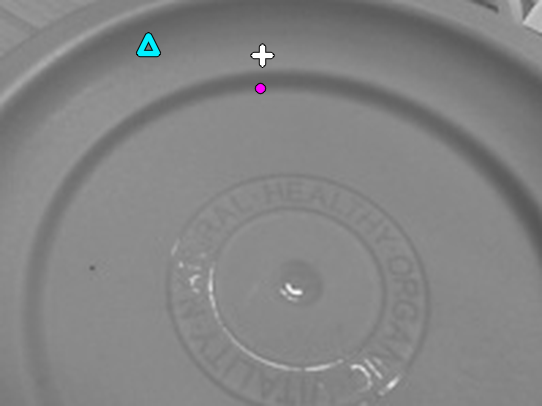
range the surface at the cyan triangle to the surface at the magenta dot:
2cm
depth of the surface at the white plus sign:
10cm
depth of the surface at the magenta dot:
10cm
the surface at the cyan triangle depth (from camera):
9cm
